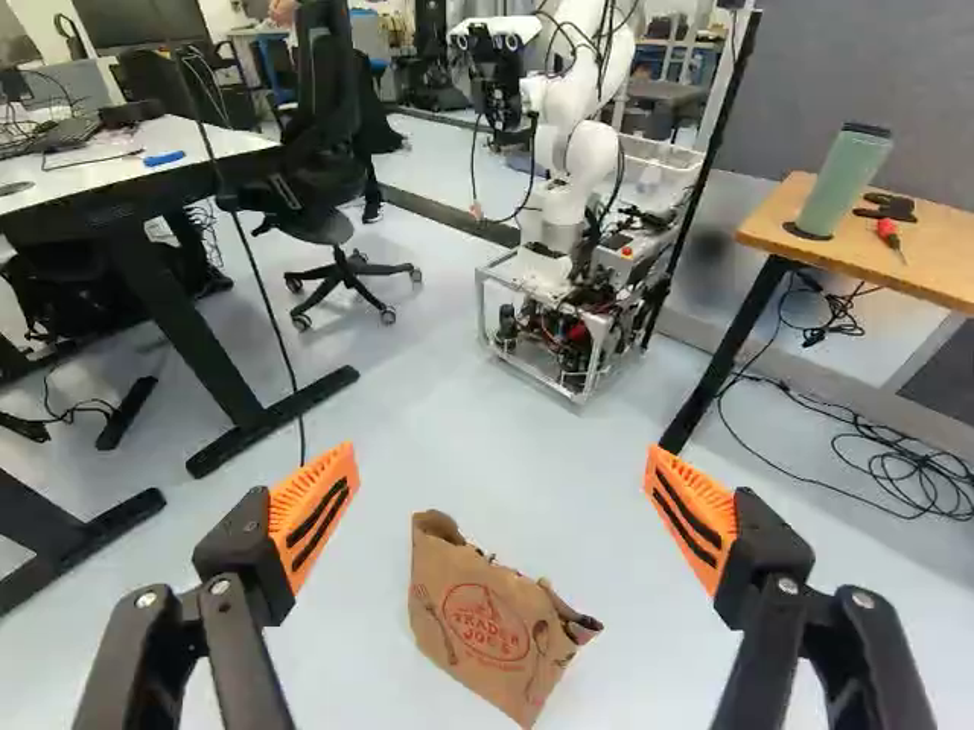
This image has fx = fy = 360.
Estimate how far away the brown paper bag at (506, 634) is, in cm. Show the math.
True size: about 33.3 cm
Opposite edges: (409, 563), (562, 675)
Size in pixels = sqrt((562 - 409)^2 + (675 - 563)^2) = 190 px
Depth = focal length * true size / size in pixels = 360 * 33.3 / 190 = 63.1 cm
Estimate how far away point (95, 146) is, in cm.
86.8
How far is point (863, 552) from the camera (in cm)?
94.6
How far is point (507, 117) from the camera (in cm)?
74.0
